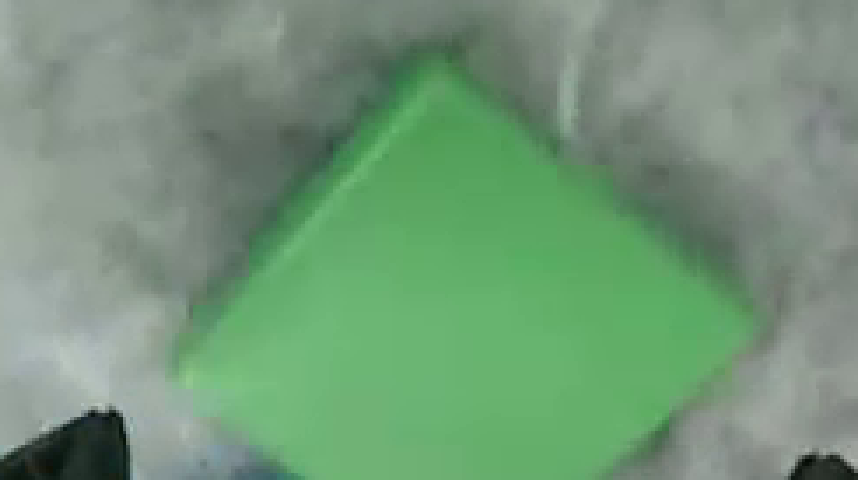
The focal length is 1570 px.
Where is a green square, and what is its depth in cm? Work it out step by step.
Pixel: (457, 327)
Endpoints: (291, 201), (607, 467)
Apparent size = √((607 − 291)² + (467 − 201)²) = 413 px
True size ≈ 3.7 cm
Depth = focal length × true size ÷ apparent size = 1570 × 3.7 ÷ 413 = 14.1 cm
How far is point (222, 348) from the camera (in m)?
0.132
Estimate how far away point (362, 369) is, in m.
0.133
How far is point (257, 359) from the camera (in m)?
0.133
